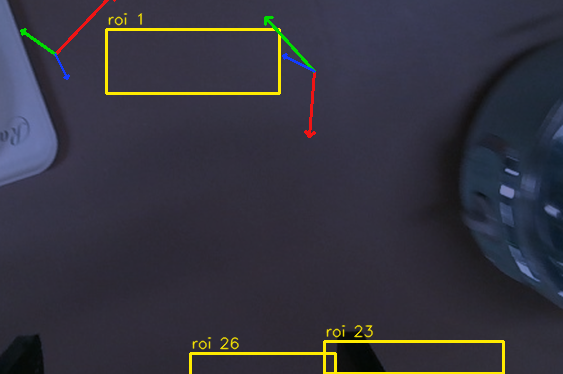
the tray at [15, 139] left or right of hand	left
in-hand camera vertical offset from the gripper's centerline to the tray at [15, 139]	1.6 inches up
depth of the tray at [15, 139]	20.4 inches
